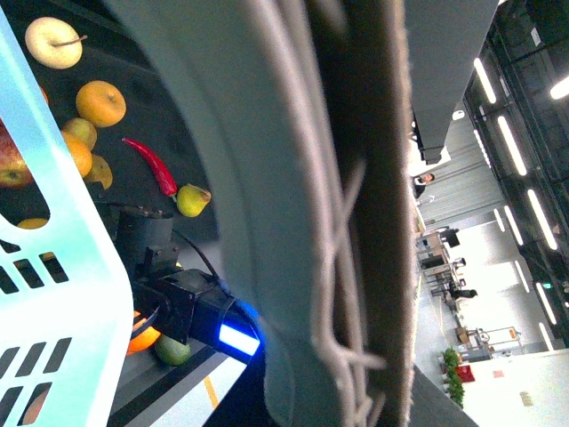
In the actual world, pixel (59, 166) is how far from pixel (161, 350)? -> 46.7 centimetres
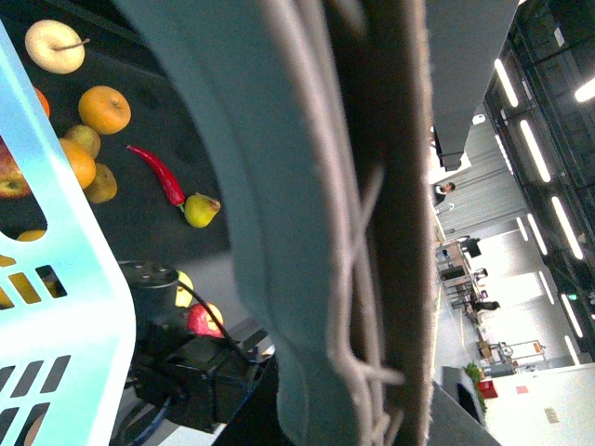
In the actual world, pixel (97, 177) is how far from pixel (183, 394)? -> 39.0 centimetres
